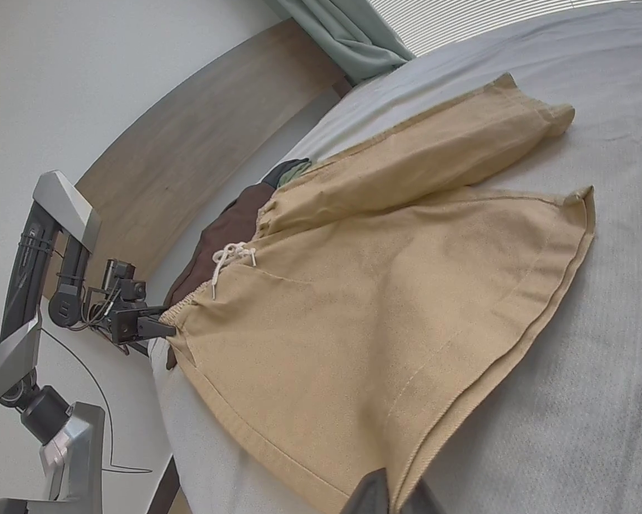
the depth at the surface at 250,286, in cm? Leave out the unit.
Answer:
34.7
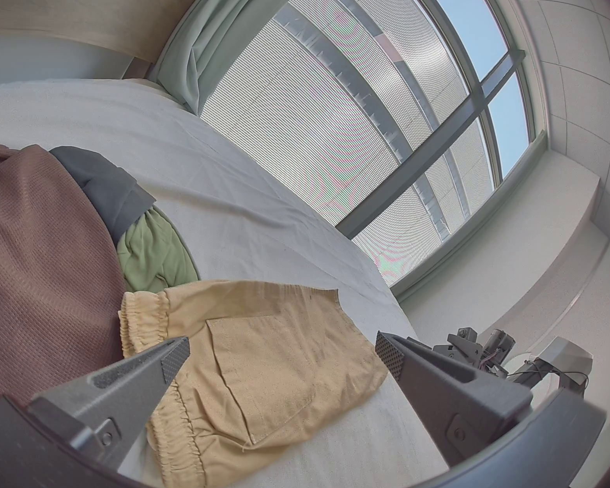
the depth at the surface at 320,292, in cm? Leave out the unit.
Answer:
46.7
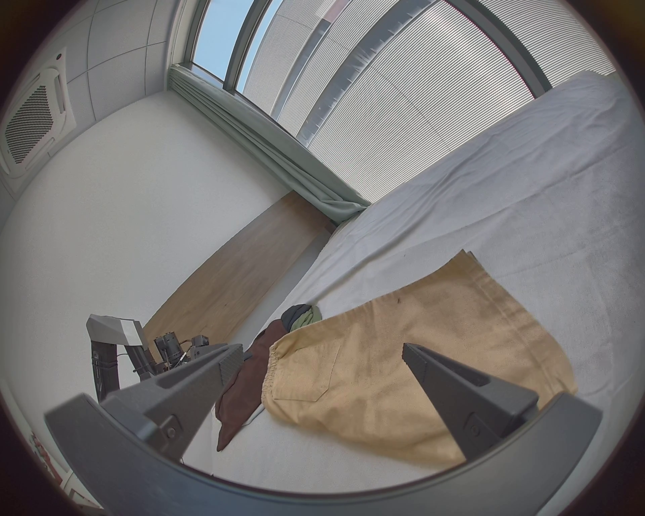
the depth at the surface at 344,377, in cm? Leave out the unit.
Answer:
22.9
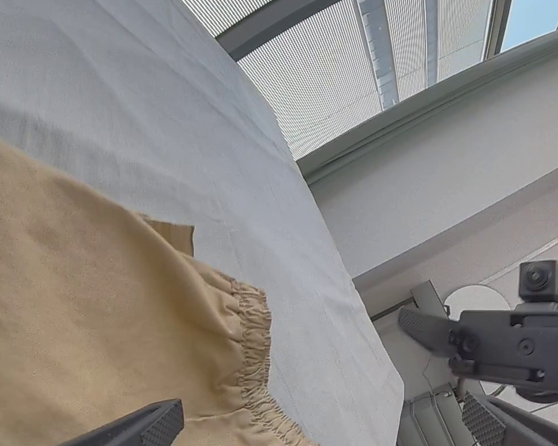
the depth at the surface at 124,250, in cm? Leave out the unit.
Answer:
16.2
